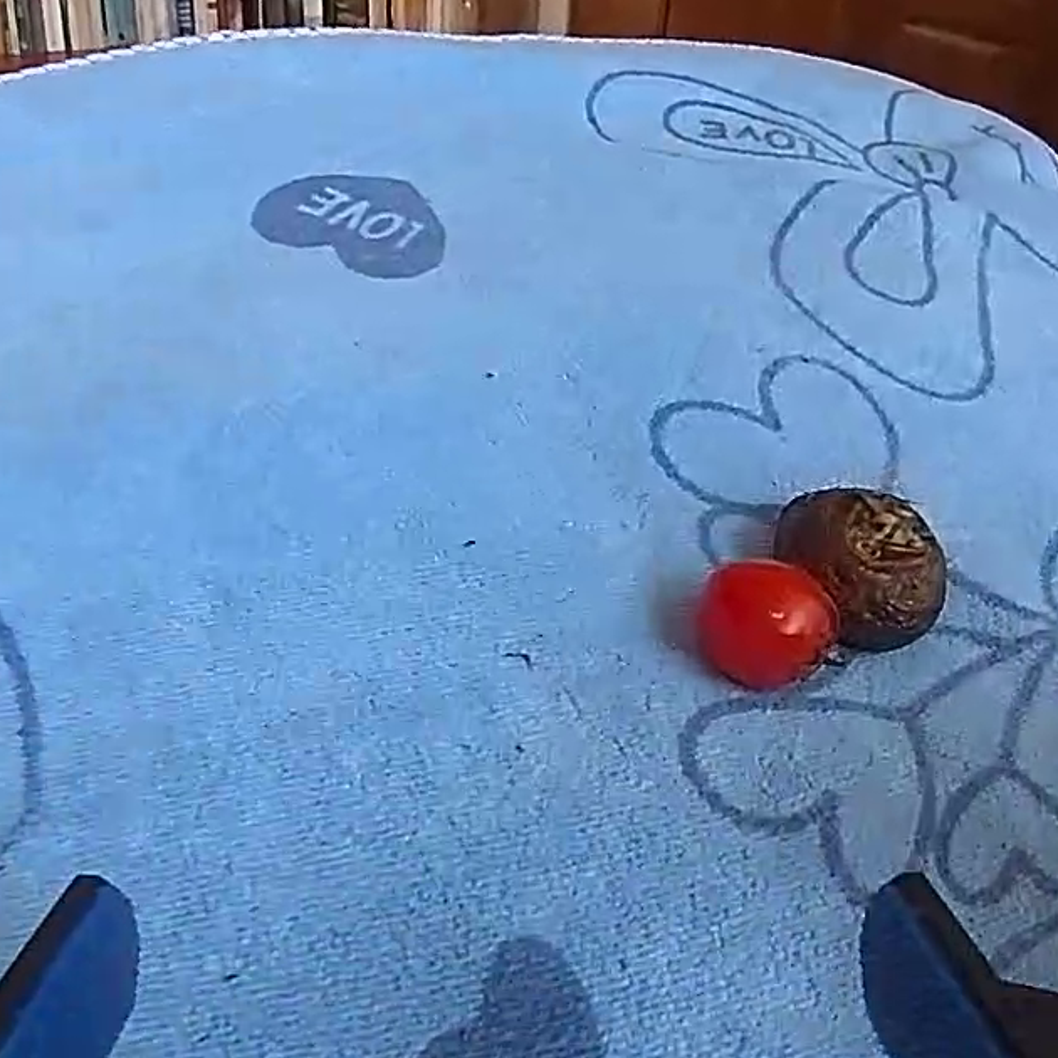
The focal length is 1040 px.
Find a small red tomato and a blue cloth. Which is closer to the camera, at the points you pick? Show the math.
Small red tomato: at (768, 623), depth ≈ 19.5 cm
Blue cloth: at (217, 479), depth ≈ 23.8 cm
Depths: 19.5 < 23.8
Answer: small red tomato
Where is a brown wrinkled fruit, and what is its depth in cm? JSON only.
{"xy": [870, 548], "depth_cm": 20.9}
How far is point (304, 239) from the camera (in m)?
0.326
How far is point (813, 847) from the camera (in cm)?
17.9
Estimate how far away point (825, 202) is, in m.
0.369
